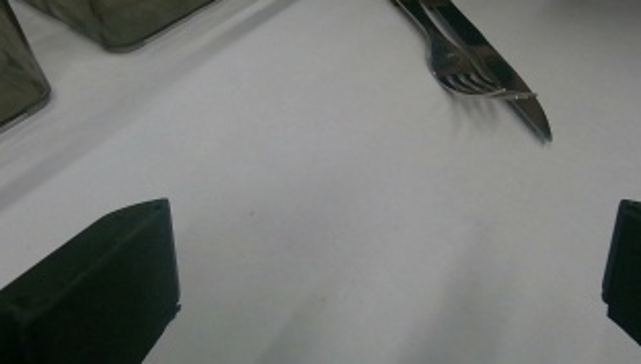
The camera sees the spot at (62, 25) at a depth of 21.4 centimeters.
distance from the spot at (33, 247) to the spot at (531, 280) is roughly 16.1 centimeters
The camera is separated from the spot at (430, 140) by 18.3 centimeters.
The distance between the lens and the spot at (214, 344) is 12.8 centimeters.
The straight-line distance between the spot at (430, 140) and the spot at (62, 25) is 17.8 centimeters.
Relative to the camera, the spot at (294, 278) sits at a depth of 14.1 centimeters.
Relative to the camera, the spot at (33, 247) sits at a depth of 14.3 centimeters.
